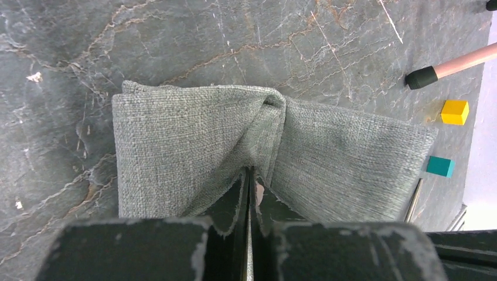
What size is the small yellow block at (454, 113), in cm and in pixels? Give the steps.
Actual size ≈ 3.5 cm
Opposite edges: (454, 100), (454, 124)
Size in the image = 124 − 100 = 24 px
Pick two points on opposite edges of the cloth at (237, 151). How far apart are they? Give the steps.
Actual size ≈ 12.4 cm
Opposite edges: (116, 148), (425, 156)
Size in the image = √((425 − 116)² + (156 − 148)²) = 309 px
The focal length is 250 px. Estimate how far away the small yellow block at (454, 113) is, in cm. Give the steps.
Distance = focal length × actual size ÷ size in the image = 250 × 3.5 ÷ 24 = 36.5 cm
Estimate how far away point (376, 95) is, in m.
0.243
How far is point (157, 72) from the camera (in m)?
0.117
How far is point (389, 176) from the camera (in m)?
0.108
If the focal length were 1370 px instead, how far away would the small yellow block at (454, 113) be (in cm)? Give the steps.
Distance = focal length × actual size ÷ size in the image = 1370 × 3.5 ÷ 24 = 199.8 cm
